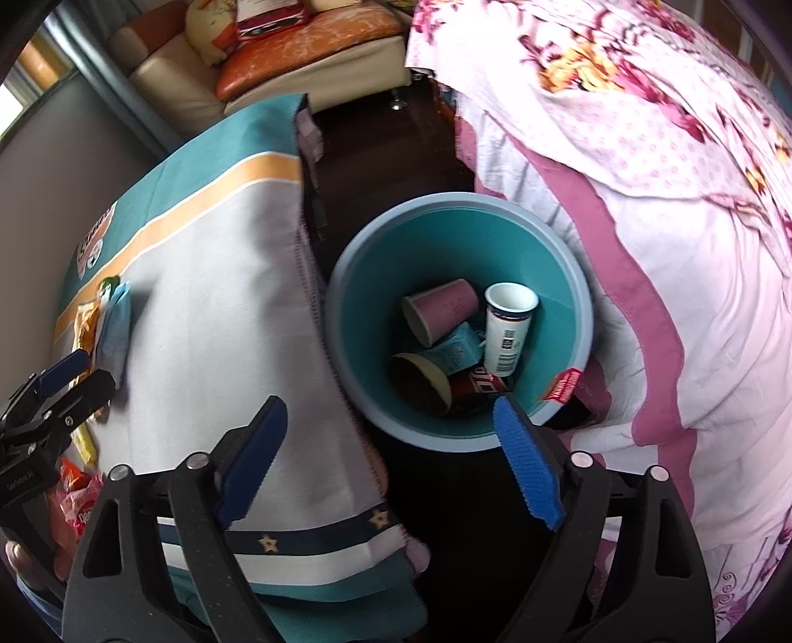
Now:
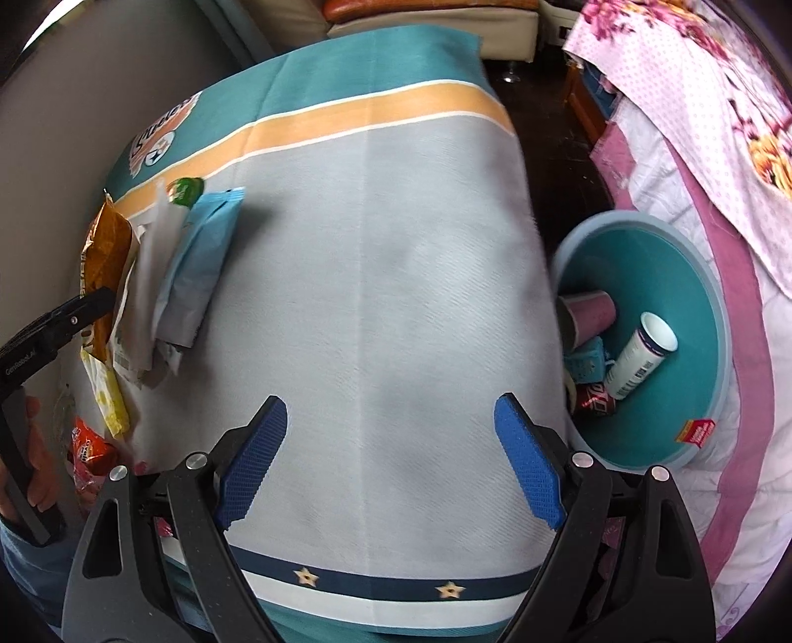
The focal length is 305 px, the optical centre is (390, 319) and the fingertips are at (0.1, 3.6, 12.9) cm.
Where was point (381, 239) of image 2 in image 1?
[197, 294]
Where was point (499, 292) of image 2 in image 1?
[250, 308]
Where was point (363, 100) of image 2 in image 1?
[198, 194]
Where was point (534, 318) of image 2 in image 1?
[281, 319]
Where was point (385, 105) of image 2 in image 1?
[210, 194]
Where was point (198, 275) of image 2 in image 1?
[116, 341]
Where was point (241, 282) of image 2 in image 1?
[138, 341]
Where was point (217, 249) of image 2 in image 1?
[123, 323]
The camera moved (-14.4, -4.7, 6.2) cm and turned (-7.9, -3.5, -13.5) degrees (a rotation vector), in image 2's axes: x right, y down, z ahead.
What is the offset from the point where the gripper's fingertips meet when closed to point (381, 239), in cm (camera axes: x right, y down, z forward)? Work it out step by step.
Match in image 1: (197, 294)
Lens distortion: too large to triangulate
Estimated depth ~ 17.7 cm
Right of the camera ~ -0.5 cm
Down from the camera ~ -4.8 cm
Offset = (right, down, depth) - fingertips = (-0.5, -4.8, 17.7) - (0.1, 3.6, 12.9) = (-0.6, -8.4, 4.8) cm
Between the fingers? no
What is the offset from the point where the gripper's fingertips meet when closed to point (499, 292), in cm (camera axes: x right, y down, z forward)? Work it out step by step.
Match in image 1: (250, 308)
Lens distortion: too large to triangulate
Estimated depth ~ 15.6 cm
Right of the camera ~ 5.8 cm
Down from the camera ~ -1.4 cm
Offset = (right, down, depth) - fingertips = (5.8, -1.4, 15.6) - (0.1, 3.6, 12.9) = (5.7, -5.0, 2.7) cm
Between the fingers? no
